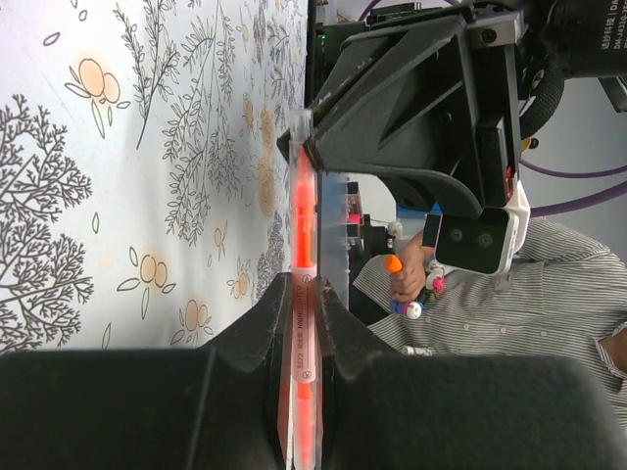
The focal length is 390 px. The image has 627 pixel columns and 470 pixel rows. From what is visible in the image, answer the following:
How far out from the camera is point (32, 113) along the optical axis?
88mm

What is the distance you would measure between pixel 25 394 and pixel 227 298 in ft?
0.55

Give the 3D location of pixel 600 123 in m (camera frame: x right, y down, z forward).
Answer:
(2.048, -0.798, 2.642)

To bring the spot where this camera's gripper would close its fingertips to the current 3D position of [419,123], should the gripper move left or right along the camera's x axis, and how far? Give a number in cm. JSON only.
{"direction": "right", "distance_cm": 5.2}

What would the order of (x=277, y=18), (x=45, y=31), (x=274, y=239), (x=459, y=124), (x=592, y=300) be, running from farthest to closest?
(x=592, y=300) > (x=277, y=18) > (x=274, y=239) > (x=459, y=124) > (x=45, y=31)

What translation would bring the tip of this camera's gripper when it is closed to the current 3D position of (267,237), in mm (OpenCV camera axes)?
(-25, -19, 120)

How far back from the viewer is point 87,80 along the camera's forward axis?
0.10m

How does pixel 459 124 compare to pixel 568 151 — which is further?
pixel 568 151

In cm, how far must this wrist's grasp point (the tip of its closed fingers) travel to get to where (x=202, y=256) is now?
5.0

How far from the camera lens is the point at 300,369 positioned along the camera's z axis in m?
0.15

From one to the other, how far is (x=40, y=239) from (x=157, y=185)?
0.172 ft

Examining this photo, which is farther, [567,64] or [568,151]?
[568,151]

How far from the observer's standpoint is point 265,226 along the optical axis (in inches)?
10.32

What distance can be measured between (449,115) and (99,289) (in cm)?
15.7

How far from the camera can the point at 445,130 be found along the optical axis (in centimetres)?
18.2

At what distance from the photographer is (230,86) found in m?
0.21

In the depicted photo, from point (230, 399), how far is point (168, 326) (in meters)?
0.11

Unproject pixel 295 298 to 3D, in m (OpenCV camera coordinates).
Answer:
(-0.004, 0.023, 0.148)

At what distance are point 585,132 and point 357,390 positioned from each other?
3.35 metres

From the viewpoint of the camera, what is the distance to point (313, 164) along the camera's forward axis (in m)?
0.13

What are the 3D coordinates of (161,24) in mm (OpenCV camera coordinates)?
(-54, -79, 141)

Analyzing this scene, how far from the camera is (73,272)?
3.91 inches

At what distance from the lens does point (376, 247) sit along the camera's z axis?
115.0 centimetres

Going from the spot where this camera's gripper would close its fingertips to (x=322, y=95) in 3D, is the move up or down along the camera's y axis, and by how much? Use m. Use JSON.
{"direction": "up", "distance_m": 0.074}

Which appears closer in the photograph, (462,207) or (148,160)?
(148,160)

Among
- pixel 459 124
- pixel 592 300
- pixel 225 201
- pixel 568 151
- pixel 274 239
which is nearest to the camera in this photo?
pixel 459 124

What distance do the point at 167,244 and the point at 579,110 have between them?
132.67 inches
